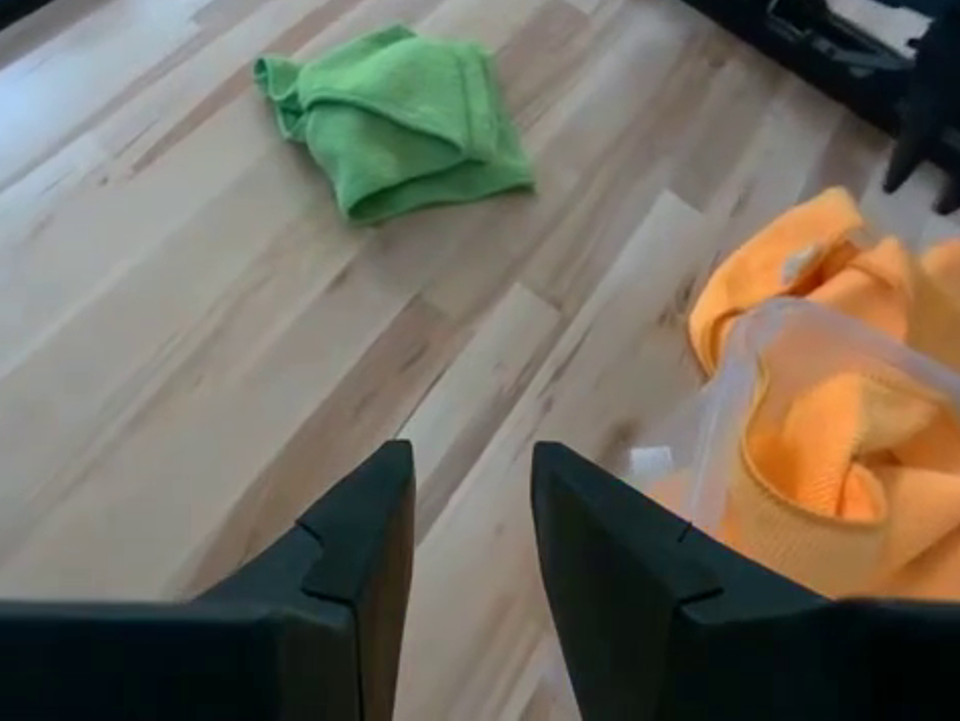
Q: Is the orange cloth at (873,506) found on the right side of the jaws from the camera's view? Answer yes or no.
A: yes
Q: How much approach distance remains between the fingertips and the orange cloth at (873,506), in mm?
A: roughly 84 millimetres
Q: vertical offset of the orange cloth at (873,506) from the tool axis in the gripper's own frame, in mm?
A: down 60 millimetres
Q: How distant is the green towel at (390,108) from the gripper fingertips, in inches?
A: roughly 12.8 inches
